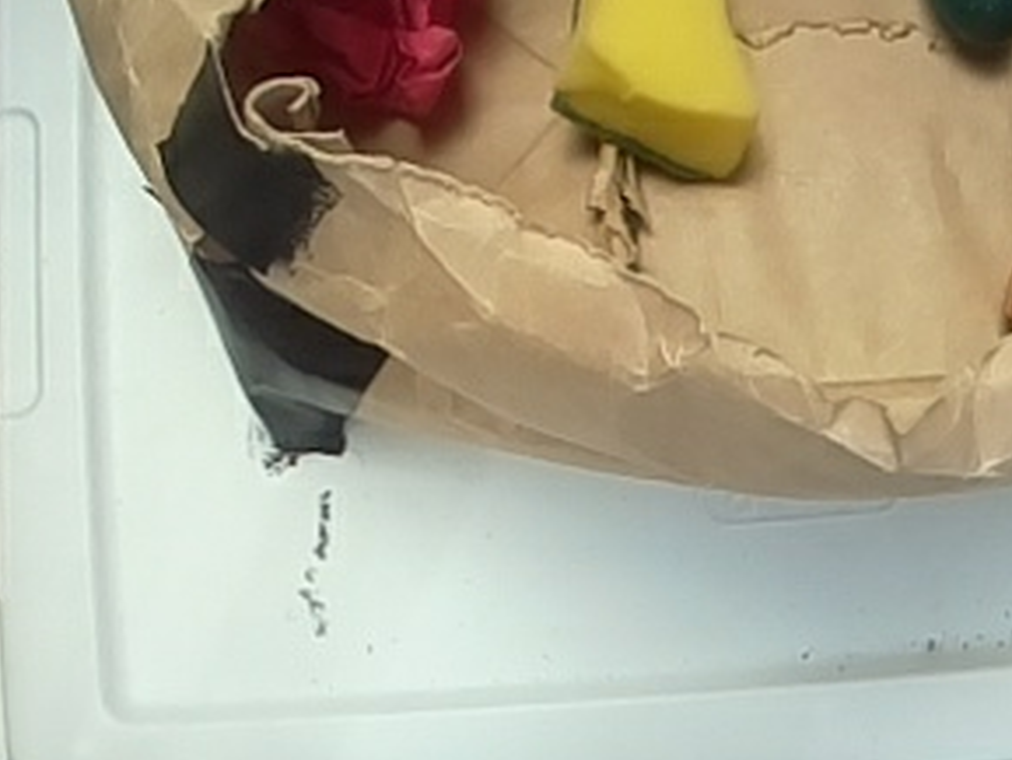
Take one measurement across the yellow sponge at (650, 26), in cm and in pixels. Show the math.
Physical span ~ 3.9 cm
Opposite edges: (578, 11), (739, 46)
Span in the image = sqrt((739 - 578)**2 + (46 - 11)**2) = 165 px
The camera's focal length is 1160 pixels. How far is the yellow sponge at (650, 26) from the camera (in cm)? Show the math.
Distance = focal length * physical span / span in the image = 1160 * 3.9 / 165 = 27.4 cm
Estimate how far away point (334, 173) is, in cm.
16.6
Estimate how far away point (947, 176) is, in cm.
29.3
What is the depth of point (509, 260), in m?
0.168
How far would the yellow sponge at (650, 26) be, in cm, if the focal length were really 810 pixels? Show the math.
Distance = focal length * physical span / span in the image = 810 * 3.9 / 165 = 19.1 cm
